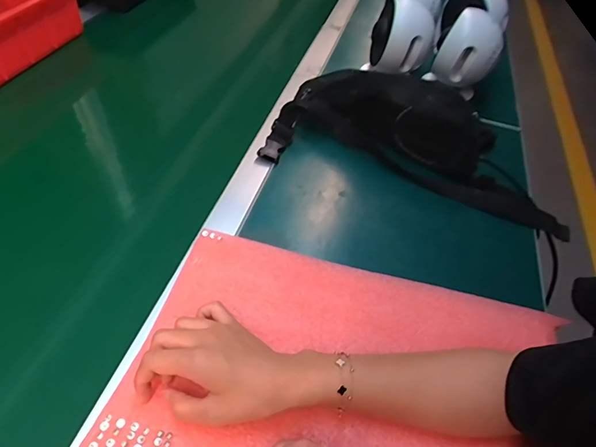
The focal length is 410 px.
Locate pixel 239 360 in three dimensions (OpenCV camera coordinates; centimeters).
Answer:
(-4.5, 10.5, 31.4)

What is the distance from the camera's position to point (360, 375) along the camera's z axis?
1.040 feet

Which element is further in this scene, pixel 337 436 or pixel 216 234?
pixel 216 234

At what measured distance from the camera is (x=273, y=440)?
323 mm

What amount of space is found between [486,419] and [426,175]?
0.334m

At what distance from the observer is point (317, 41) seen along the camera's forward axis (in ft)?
2.714

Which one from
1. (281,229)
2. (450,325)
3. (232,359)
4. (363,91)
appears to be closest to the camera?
(232,359)

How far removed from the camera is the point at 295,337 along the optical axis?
1.249ft

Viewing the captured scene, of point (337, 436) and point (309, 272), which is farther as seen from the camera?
point (309, 272)

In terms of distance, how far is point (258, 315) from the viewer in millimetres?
391

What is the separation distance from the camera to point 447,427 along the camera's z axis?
1.052ft

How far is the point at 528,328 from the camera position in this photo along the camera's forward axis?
1.333 ft

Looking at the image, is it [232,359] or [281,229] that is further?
[281,229]

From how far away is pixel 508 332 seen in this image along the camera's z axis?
0.404 meters

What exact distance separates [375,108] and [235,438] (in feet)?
1.454

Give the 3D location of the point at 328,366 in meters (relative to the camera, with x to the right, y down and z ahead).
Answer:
(0.024, 0.112, 0.323)

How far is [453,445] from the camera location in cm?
33.3

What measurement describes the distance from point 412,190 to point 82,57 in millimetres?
676

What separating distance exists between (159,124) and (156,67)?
0.283 m

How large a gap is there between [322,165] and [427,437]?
1.134ft

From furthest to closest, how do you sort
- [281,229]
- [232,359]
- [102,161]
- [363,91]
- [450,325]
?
[102,161] → [363,91] → [281,229] → [450,325] → [232,359]

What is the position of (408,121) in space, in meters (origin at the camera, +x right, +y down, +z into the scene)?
(0.146, -0.134, 0.545)

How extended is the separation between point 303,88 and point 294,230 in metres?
0.256
